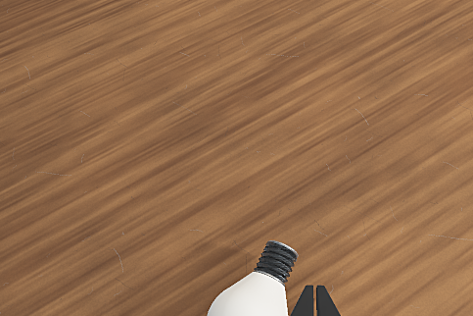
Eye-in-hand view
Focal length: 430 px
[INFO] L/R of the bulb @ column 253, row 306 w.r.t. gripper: Left.
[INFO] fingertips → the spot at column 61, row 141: 216 mm.
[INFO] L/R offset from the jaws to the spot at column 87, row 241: Left 120 mm.
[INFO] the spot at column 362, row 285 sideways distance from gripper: Right 26 mm.
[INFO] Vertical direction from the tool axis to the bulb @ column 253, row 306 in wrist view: Down.
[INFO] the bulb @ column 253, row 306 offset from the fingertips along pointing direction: 44 mm.
